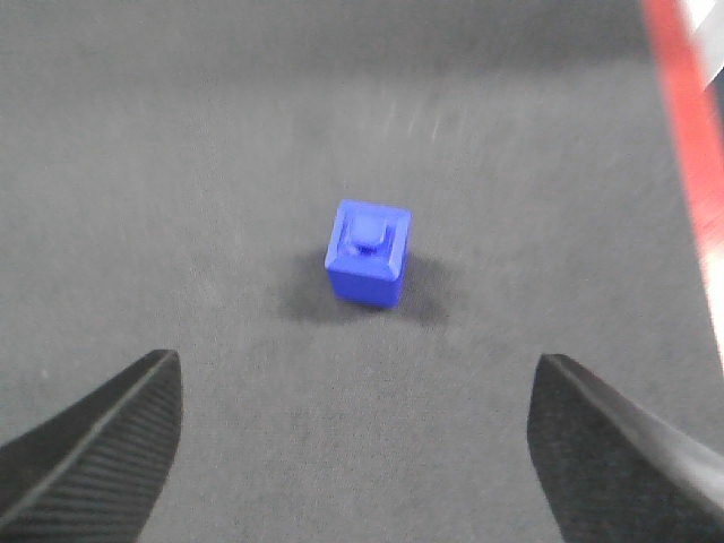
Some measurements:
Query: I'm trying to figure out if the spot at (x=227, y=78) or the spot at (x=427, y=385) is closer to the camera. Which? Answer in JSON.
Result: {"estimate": "spot at (x=427, y=385)"}
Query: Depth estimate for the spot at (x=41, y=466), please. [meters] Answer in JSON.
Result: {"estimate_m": 0.077}
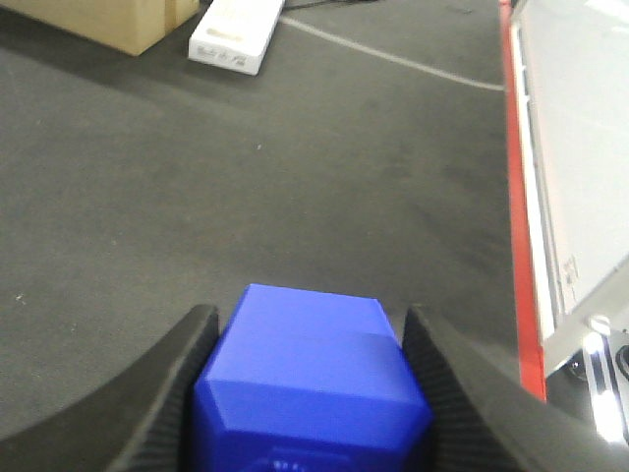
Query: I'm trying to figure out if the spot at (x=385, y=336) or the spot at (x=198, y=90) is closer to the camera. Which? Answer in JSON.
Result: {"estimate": "spot at (x=385, y=336)"}
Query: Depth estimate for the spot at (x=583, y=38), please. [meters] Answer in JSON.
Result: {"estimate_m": 0.920}
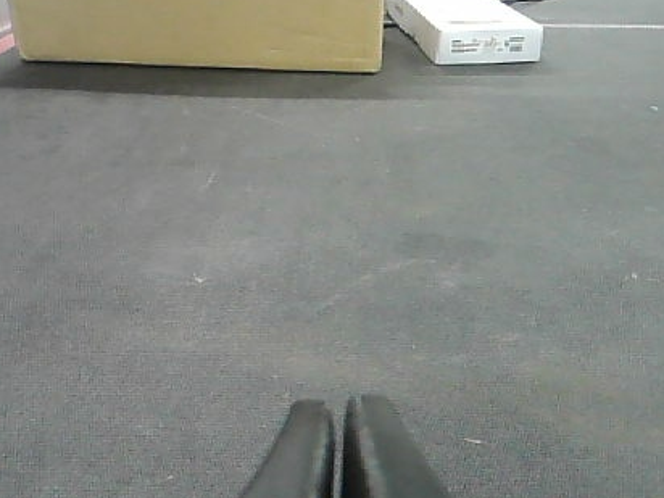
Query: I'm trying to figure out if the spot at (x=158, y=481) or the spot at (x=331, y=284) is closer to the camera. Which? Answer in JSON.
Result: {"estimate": "spot at (x=158, y=481)"}
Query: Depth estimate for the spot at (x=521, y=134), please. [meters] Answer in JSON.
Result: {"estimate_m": 0.776}
